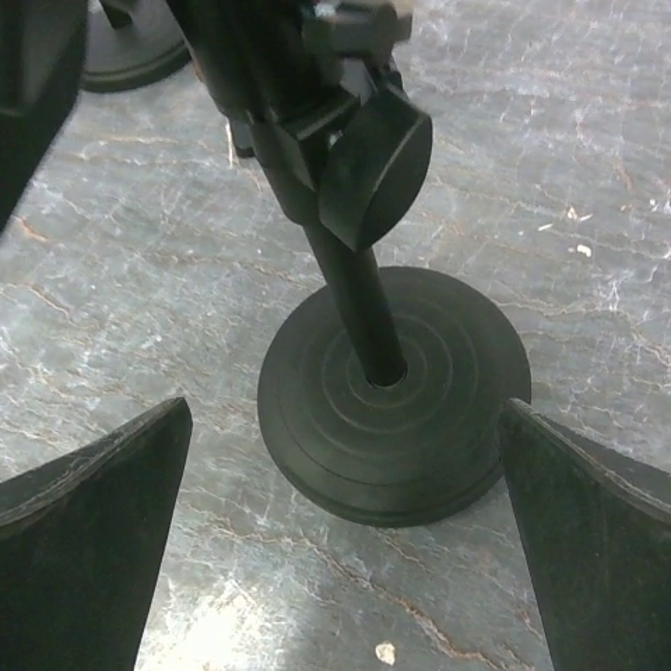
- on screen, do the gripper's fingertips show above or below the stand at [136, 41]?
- Below.
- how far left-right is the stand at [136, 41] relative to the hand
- 15.5 centimetres to the left.
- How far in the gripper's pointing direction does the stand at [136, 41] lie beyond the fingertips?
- 34.9 centimetres.
